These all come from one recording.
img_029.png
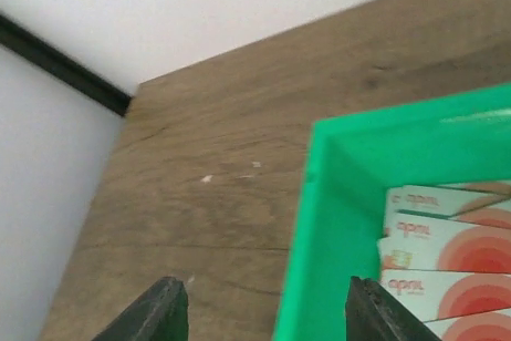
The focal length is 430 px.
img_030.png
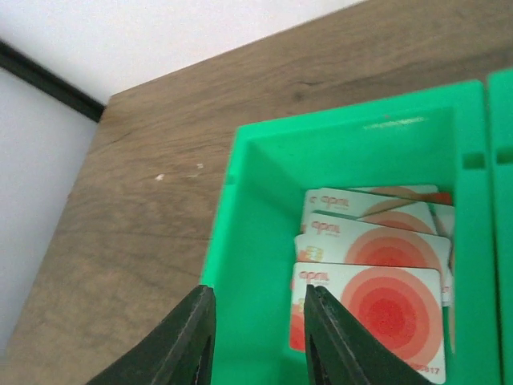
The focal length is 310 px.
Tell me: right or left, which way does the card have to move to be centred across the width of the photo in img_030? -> Left
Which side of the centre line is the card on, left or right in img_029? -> Right
